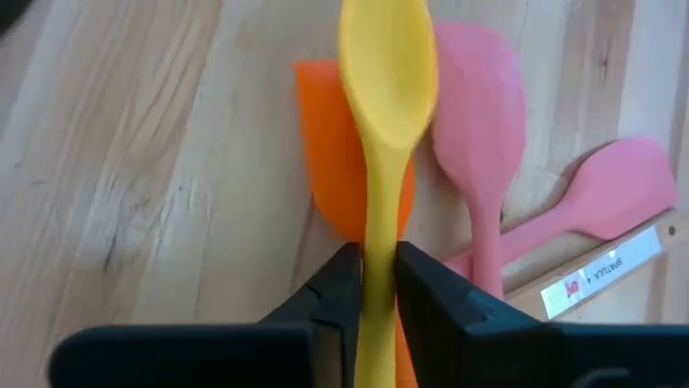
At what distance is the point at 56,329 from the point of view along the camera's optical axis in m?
0.095

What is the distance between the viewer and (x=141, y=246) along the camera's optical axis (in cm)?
10.2

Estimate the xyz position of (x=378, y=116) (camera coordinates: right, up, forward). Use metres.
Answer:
(0.009, 0.022, 0.095)

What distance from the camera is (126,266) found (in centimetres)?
10.1

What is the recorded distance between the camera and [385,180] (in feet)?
0.312

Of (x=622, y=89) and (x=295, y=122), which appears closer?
(x=295, y=122)

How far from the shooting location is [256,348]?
0.115ft

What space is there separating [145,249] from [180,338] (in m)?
0.080

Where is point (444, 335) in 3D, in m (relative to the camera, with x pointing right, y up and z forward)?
(0.018, -0.026, 0.066)

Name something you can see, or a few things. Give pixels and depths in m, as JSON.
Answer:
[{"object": "orange spatula", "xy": [328, 162], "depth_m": 0.104}, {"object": "yellow spoon", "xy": [385, 129], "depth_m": 0.095}, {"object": "pink spatula", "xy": [479, 140], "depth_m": 0.131}]

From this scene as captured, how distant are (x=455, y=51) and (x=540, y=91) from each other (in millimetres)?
47

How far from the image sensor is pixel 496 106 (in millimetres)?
135

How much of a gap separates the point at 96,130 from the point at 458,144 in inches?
4.59

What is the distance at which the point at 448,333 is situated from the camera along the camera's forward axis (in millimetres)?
64

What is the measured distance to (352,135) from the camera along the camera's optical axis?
0.337 ft

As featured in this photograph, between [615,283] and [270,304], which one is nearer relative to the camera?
[270,304]

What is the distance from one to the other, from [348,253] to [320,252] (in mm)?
25

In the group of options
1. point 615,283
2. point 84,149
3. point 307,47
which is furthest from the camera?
point 615,283
